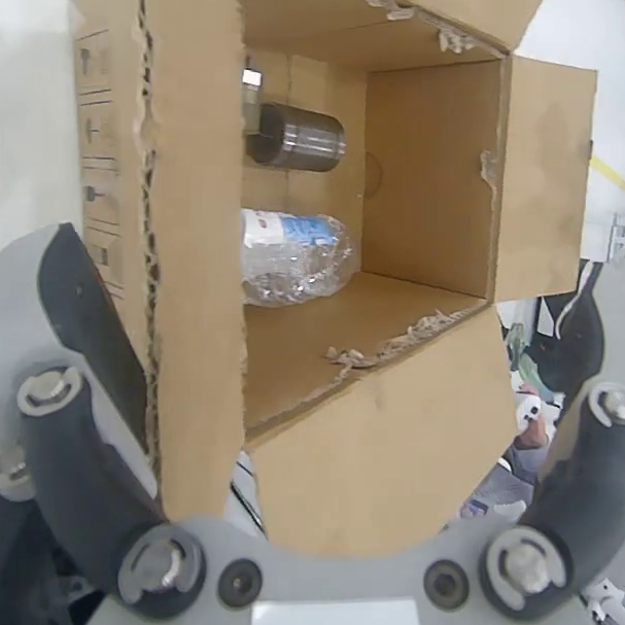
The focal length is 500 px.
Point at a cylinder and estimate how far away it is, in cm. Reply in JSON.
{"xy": [296, 140], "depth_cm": 39.4}
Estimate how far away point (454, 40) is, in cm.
36.5
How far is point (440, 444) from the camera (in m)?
0.35
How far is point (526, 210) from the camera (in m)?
0.47
